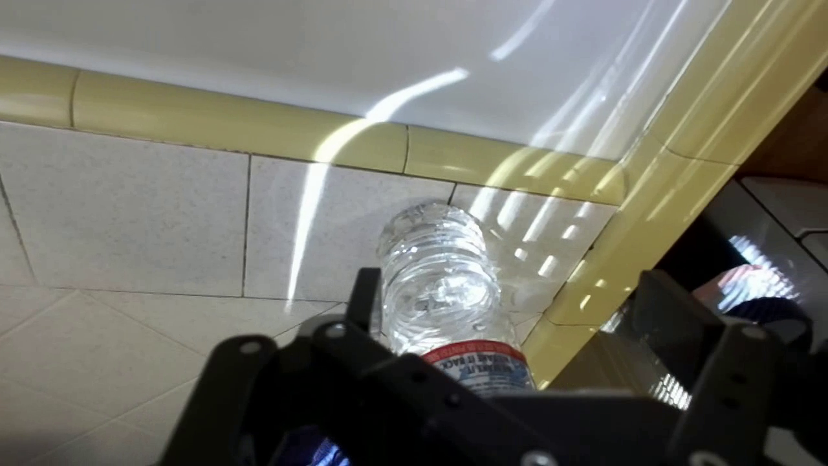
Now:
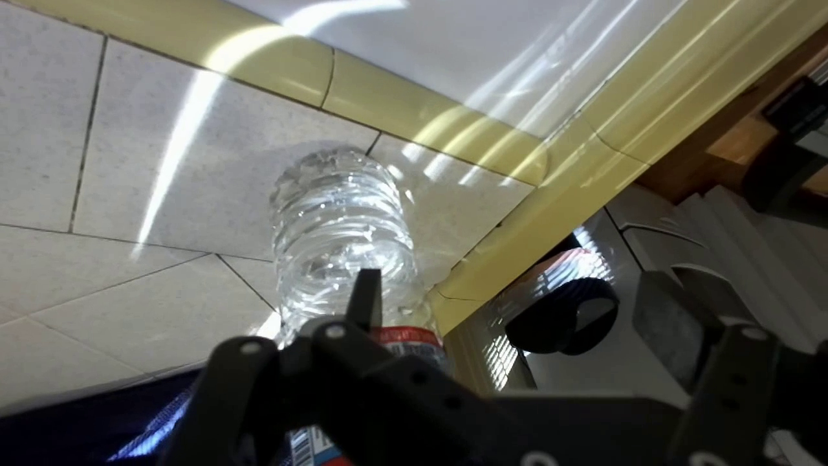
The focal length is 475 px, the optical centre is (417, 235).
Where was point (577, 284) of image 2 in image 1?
[749, 306]
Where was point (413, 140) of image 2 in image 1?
[485, 184]
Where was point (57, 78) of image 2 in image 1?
[224, 188]
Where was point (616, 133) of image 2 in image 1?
[685, 142]
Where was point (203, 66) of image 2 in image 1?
[313, 160]
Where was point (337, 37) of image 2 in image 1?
[411, 116]
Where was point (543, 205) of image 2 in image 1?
[630, 222]
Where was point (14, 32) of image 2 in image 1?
[197, 164]
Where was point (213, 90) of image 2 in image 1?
[323, 176]
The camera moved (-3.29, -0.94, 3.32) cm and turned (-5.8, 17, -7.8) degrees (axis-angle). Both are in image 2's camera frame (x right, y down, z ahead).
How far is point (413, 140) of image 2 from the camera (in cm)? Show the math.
In image 1: (485, 184)
Lens distortion: small
Without the rotation = (485, 184) rotated by (5.8, -17, 7.8) degrees = (353, 135)
Disparity in x = 353 - 413 = -60 px
Pixels from centre = 353 - 417 = -64 px
Depth = (focal length · move right - pixels from centre · move ahead) / disparity = (475 · (-3.29) - (-64) · 3.32) / (-60) = (-1562.75 - (-212.48)) / (-60) = -1350.27 / (-60) = 22.5 cm
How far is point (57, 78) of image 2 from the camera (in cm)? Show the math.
In image 1: (224, 188)
Lens distortion: small
Without the rotation = (224, 188) rotated by (5.8, -17, 7.8) degrees = (39, 82)
Disparity in x = 39 - 57 = -18 px
Pixels from centre = 39 - 417 = -378 px
Depth = (focal length · move right - pixels from centre · move ahead) / disparity = (475 · (-3.29) - (-378) · 3.32) / (-18) = (-1562.75 - (-1254.96)) / (-18) = -307.79 / (-18) = 17.1 cm
